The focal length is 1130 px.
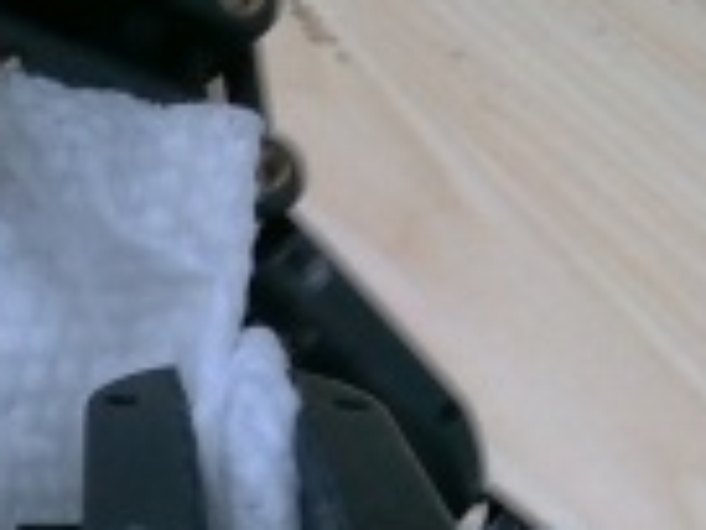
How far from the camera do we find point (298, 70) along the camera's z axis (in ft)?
0.856

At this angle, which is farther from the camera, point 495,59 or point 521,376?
point 495,59

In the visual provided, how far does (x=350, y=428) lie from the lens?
8.7cm

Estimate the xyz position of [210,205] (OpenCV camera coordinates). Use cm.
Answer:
(-1.2, -0.5, 9.6)

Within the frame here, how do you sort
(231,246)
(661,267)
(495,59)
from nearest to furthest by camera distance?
(231,246) → (661,267) → (495,59)

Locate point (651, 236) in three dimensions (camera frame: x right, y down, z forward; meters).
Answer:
(0.054, -0.005, 0.230)

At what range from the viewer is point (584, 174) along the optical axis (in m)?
0.241

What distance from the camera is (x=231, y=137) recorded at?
100 millimetres

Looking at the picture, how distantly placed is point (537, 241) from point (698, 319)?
31 millimetres

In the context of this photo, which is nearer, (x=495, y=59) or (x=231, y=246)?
(x=231, y=246)

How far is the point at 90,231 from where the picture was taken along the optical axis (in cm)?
9.2

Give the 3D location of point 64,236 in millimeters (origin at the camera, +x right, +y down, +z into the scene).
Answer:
(-24, -2, 91)

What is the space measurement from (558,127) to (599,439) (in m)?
0.081

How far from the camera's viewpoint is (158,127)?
0.099 meters

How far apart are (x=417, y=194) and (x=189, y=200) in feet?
0.459

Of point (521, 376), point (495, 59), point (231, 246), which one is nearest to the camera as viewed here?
point (231, 246)

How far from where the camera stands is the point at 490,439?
0.628 ft

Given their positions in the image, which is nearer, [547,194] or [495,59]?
[547,194]

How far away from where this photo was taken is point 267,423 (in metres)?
0.088

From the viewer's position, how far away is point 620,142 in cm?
24.9
